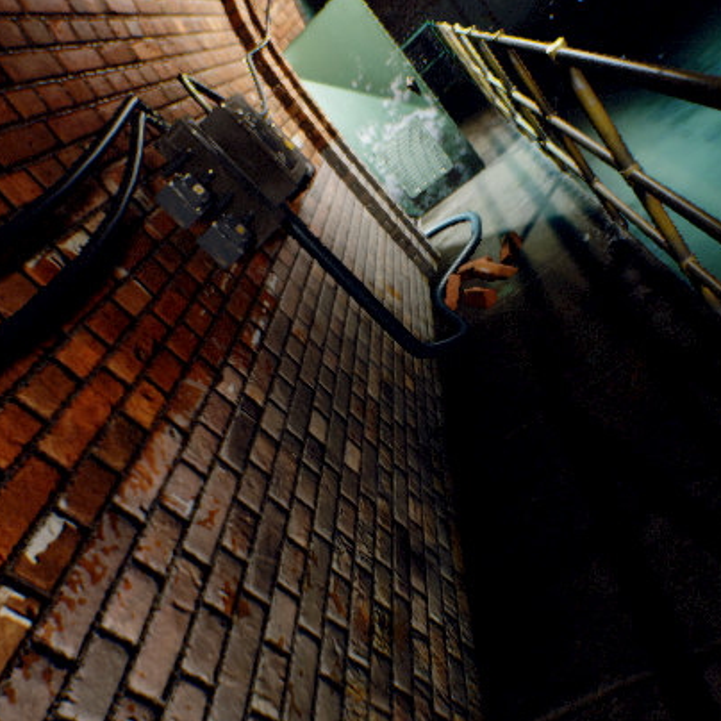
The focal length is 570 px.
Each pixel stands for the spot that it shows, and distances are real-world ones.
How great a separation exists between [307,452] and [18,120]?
4.12ft

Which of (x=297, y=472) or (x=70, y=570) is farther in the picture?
(x=297, y=472)

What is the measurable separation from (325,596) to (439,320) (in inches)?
112

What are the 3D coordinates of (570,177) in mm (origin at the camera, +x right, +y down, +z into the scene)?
(1663, -1430, 4354)

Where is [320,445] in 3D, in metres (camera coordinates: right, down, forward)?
(-0.13, 0.30, 2.03)

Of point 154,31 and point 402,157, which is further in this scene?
point 402,157

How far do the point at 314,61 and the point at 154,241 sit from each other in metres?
4.52

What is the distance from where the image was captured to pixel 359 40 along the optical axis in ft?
18.0

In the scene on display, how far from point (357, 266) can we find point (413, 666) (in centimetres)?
241

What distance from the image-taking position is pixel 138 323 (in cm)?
165

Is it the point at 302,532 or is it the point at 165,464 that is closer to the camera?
the point at 165,464

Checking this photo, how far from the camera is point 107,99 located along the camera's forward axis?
2163 millimetres

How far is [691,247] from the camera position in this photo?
13.9 ft

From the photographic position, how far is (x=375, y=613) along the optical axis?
1715mm

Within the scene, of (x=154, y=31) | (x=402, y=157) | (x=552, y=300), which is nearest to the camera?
(x=154, y=31)

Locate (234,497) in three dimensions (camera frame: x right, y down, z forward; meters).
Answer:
(-0.32, 0.36, 1.55)

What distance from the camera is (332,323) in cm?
274

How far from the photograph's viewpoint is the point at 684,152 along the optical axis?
5.25 meters

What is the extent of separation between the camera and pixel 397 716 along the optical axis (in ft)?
5.00

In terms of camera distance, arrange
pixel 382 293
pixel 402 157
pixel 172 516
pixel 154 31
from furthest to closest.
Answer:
pixel 402 157, pixel 382 293, pixel 154 31, pixel 172 516

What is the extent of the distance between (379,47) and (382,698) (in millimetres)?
5548

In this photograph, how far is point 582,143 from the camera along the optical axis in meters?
2.52

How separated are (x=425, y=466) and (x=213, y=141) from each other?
1.65m
